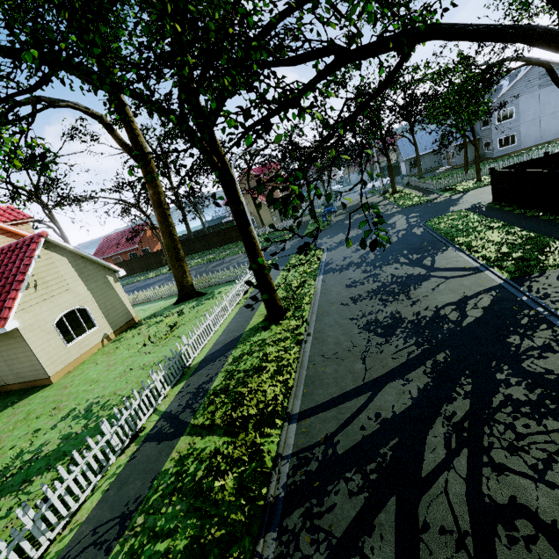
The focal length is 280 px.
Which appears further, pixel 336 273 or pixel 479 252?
pixel 336 273

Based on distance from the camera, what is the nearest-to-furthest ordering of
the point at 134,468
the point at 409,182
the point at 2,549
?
1. the point at 2,549
2. the point at 134,468
3. the point at 409,182

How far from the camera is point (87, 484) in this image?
6544 millimetres

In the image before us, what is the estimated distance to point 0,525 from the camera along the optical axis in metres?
6.41

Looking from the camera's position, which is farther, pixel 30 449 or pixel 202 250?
pixel 202 250

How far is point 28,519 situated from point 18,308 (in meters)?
10.2

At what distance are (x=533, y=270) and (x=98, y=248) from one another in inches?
2354

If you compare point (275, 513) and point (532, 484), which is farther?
point (275, 513)

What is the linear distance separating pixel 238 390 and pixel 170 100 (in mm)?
8381

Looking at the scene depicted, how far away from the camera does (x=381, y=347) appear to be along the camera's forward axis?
27.7 ft

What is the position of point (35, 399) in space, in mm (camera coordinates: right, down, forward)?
(-10427, 5124, 12026)

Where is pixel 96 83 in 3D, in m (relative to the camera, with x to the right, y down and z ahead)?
(-3.55, -3.80, 5.42)

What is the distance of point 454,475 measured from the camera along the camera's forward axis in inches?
185

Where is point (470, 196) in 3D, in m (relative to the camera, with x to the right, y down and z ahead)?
(15.61, -6.79, 22.97)

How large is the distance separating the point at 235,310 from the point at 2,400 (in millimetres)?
11430

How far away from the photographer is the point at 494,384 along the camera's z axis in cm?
609

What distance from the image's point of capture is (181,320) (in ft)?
51.7

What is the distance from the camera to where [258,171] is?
45.5 m

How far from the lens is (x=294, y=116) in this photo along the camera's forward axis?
723 centimetres

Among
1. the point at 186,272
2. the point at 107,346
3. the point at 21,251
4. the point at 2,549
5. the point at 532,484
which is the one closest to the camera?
the point at 532,484

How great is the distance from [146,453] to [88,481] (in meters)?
1.40

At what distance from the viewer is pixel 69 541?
561 centimetres

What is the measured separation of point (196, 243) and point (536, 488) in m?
41.8
